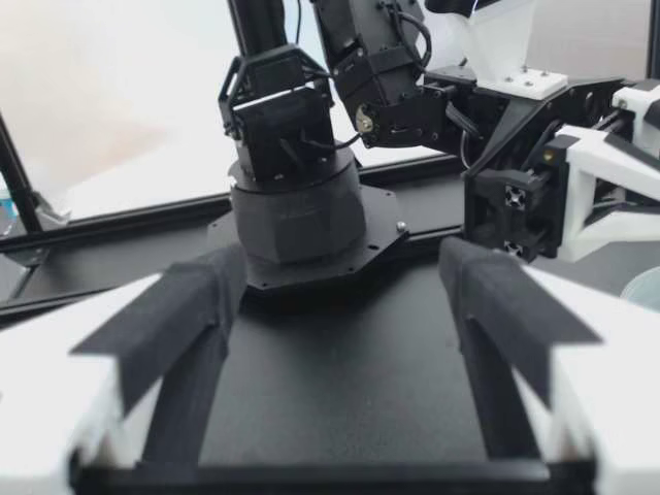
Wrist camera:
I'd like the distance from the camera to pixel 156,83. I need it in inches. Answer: 29.6 in.
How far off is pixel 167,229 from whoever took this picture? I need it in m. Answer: About 0.775 m.
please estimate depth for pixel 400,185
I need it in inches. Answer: Roughly 31.1 in.
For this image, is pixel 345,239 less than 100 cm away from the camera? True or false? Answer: true
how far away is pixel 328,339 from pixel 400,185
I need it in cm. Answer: 30.1 cm
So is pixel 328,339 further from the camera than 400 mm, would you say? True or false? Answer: true
